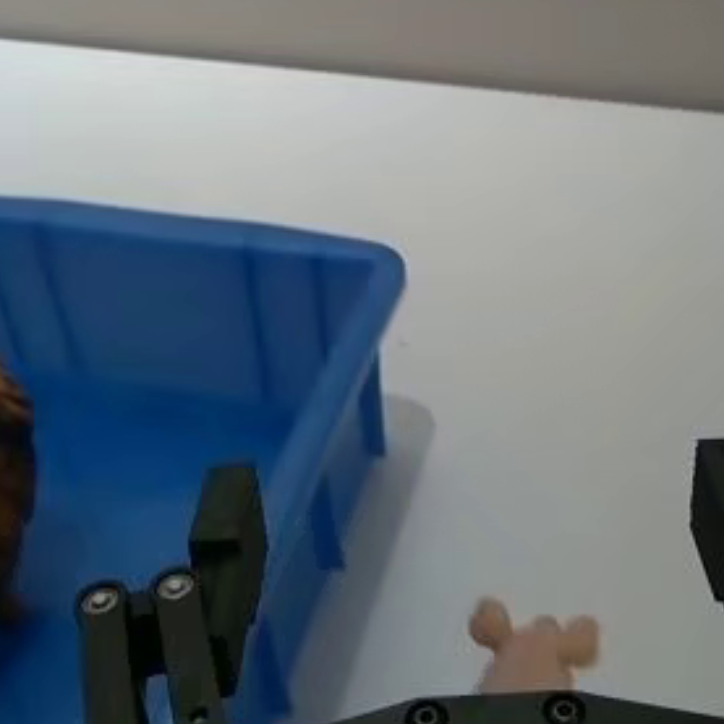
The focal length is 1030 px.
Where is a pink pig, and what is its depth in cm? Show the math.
Pixel: (537, 659)
Edge pixels: (484, 645), (597, 645)
Size in the image = 597 - 484 = 113 px
True size: about 2.7 cm
Distance from the camera = focal length * true size / size in the image = 1030 * 2.7 / 113 = 24.6 cm
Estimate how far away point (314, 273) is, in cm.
33.0
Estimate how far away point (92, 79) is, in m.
0.585
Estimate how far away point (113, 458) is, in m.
0.349
